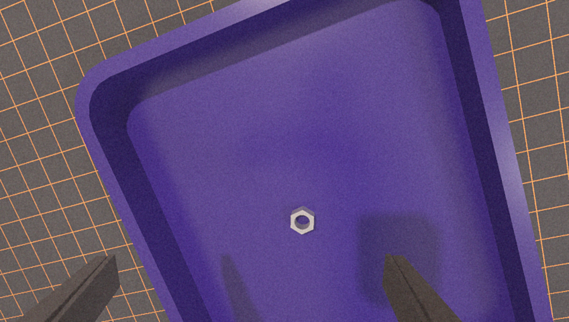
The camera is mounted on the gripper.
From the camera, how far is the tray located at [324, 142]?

approx. 7.1 inches

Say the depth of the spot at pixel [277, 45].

approx. 6.7 inches

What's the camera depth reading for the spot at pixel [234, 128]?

approx. 7.2 inches

